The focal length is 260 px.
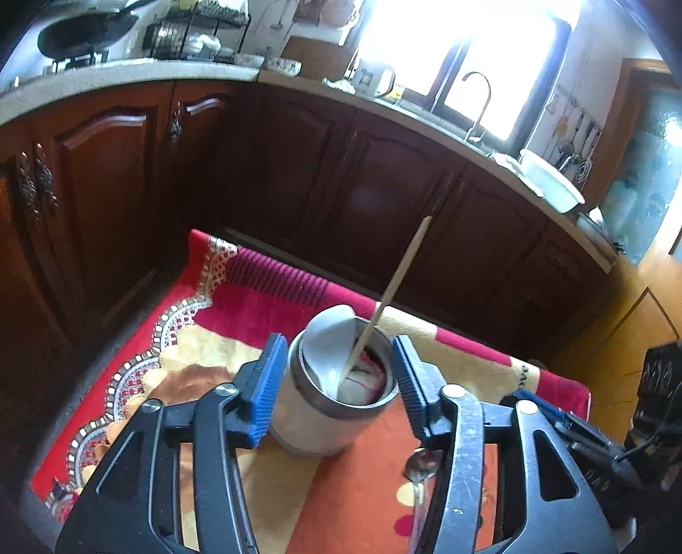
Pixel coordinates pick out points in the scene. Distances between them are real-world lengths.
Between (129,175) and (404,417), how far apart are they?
760 millimetres

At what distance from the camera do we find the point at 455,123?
3.751 ft

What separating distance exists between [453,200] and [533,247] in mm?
396

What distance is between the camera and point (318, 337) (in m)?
0.182

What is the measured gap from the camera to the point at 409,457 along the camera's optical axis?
0.247 m

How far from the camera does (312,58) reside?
102.6cm

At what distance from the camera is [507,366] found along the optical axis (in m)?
0.340

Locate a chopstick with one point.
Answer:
(388, 294)

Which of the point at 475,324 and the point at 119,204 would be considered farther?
the point at 475,324

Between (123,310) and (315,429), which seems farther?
(123,310)

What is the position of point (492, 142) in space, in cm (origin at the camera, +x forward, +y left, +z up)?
(113.5, -86.8, 76.3)

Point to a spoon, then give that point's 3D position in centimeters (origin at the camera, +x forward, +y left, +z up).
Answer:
[422, 467], at (23.7, -9.9, -21.9)

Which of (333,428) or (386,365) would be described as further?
(386,365)

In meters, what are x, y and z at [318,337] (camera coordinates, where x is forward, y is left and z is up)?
(0.182, 0.013, -0.041)

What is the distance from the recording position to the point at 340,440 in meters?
0.188

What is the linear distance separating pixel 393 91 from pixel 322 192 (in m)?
0.755

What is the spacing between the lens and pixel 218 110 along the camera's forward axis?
0.679m

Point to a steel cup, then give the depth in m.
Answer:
(328,396), 0.155 m

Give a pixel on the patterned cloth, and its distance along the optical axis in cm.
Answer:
(239, 324), 30.6 cm

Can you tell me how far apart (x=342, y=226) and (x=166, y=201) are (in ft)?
2.138

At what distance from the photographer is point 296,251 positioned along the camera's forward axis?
44.97 inches
